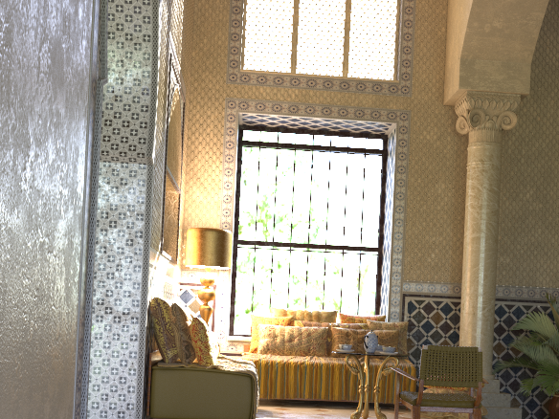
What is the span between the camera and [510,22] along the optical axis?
13972 mm

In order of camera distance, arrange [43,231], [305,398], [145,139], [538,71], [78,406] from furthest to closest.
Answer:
1. [538,71]
2. [305,398]
3. [145,139]
4. [78,406]
5. [43,231]

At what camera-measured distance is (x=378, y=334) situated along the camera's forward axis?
1409cm

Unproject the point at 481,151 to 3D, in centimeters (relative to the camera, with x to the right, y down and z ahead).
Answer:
(342, -97, 1436)

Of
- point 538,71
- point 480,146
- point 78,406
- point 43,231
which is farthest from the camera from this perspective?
point 538,71

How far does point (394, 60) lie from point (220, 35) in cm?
314

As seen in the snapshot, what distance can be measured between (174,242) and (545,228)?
6.64 meters

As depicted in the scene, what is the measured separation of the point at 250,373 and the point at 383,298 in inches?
231

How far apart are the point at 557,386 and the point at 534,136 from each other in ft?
16.3

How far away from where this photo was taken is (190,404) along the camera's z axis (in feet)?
32.8

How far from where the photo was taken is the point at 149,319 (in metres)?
10.4

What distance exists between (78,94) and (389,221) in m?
10.1

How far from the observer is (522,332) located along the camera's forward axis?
1491cm

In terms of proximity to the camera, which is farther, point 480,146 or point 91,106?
point 480,146

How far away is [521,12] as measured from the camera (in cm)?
1387

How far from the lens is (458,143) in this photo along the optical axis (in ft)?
50.2

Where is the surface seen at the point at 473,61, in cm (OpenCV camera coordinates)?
(323, -244, 1433)

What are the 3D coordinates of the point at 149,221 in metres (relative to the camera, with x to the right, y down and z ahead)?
(-1.48, 0.15, 9.88)

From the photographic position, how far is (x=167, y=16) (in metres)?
11.1

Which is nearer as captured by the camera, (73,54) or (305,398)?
(73,54)

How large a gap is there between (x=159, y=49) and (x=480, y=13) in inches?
233

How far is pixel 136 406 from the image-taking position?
961 centimetres

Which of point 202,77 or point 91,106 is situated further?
point 202,77
